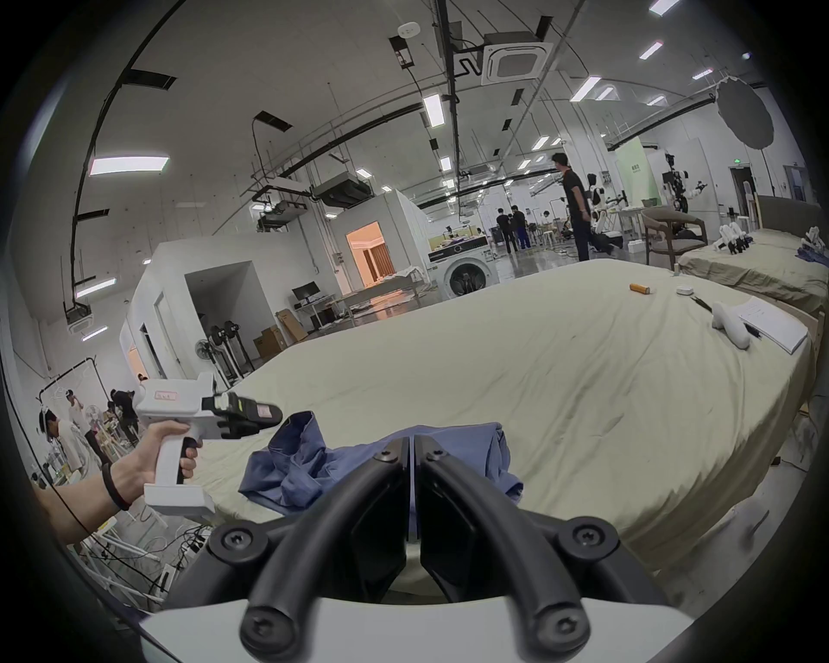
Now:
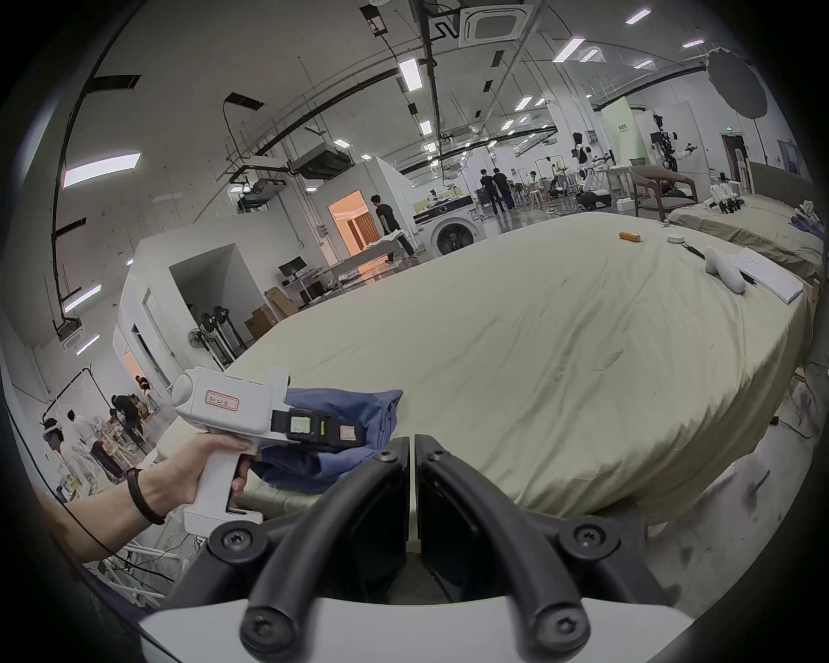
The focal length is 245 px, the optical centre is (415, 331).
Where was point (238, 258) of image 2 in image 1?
[253, 276]
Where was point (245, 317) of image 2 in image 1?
[255, 335]
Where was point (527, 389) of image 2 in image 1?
[527, 451]
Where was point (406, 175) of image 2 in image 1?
[423, 209]
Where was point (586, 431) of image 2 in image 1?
[579, 496]
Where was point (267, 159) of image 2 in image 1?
[291, 182]
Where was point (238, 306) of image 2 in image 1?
[249, 323]
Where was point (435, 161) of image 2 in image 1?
[453, 197]
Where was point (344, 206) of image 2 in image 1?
[362, 236]
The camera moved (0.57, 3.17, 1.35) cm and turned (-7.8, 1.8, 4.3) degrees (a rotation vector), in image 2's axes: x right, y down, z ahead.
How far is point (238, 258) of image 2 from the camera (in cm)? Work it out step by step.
Match in image 1: (253, 276)
Lens distortion: too large to triangulate
Estimated depth ≈ 473.1 cm
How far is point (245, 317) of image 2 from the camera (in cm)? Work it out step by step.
Match in image 1: (255, 335)
Lens distortion: too large to triangulate
Estimated depth ≈ 541.2 cm
